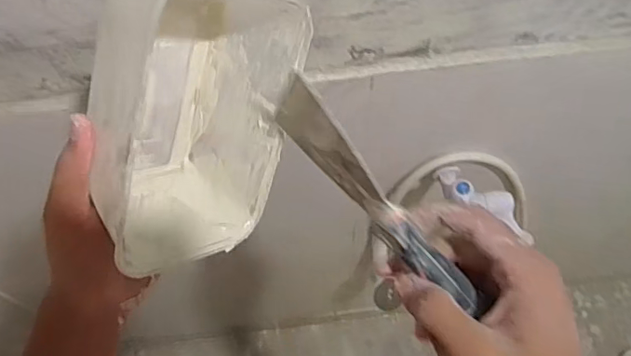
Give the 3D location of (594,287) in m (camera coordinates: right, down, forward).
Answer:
(0.796, 0.312, 1.480)

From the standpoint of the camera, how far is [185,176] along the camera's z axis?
380 mm

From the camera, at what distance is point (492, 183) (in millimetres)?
900

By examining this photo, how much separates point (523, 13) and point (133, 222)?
0.426 metres

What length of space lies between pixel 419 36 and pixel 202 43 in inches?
10.37

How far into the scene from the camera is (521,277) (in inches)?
10.58

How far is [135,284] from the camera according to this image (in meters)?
0.355

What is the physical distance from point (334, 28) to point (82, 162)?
29.8 cm

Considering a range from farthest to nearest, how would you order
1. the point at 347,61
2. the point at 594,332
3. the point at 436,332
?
the point at 594,332, the point at 347,61, the point at 436,332

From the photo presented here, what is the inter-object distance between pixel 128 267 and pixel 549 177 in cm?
141.2

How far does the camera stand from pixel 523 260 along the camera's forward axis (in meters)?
0.273

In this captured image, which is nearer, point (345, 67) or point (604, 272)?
point (345, 67)

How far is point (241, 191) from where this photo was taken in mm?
376

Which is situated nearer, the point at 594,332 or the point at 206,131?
the point at 206,131

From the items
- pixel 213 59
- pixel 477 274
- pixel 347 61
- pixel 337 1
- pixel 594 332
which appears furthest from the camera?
pixel 594 332

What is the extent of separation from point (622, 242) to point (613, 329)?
23.2cm

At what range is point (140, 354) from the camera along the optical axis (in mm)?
1456

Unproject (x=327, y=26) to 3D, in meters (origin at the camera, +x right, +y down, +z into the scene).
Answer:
(0.011, -0.149, 0.510)

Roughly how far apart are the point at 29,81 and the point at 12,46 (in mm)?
46

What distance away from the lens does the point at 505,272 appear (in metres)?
0.273

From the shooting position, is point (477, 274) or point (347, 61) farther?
point (347, 61)

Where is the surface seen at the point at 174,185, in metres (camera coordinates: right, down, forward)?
(-0.102, 0.006, 0.374)

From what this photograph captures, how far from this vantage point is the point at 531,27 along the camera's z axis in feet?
1.794
